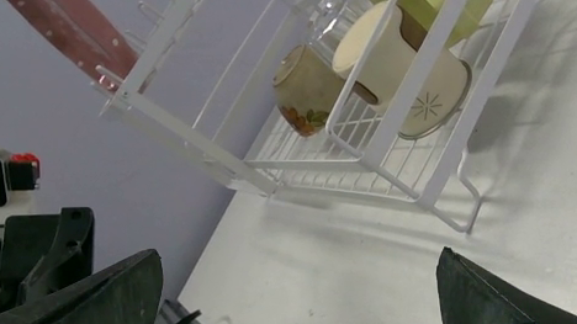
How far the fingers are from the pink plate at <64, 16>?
421 millimetres from the fingertips.

